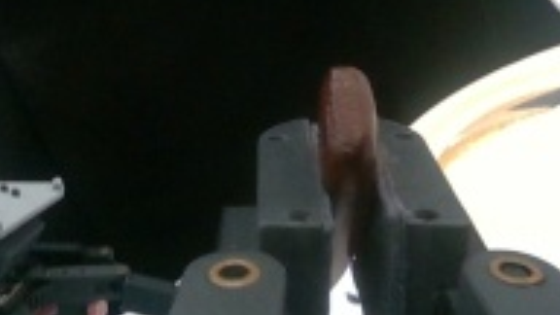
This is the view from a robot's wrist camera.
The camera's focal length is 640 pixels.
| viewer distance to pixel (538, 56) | 0.32 meters |
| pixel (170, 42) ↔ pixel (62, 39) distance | 0.21 meters |
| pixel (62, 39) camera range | 1.20 meters |
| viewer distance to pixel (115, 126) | 1.28 meters |
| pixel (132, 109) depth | 1.29 meters |
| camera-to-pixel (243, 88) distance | 1.38 meters |
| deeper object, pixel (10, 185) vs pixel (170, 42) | pixel (170, 42) |
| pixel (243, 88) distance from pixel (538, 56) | 1.09 meters |
